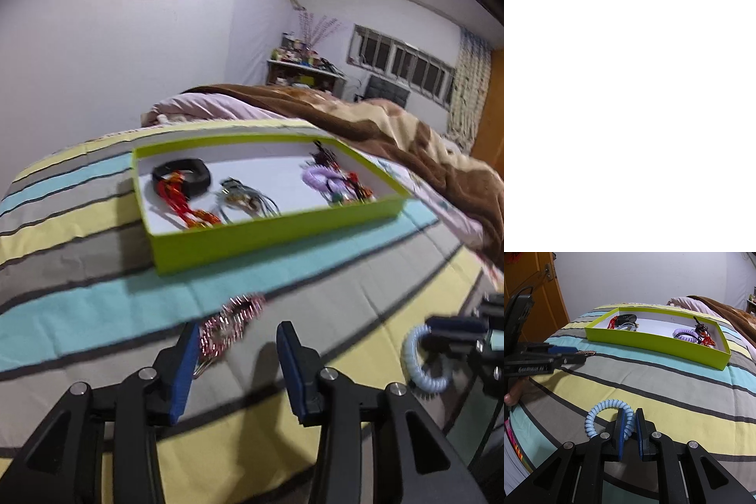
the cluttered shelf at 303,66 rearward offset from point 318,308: 162 cm.
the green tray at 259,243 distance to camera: 17 cm.
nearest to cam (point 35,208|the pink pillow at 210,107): Point 35,208.
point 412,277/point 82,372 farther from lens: Point 412,277.
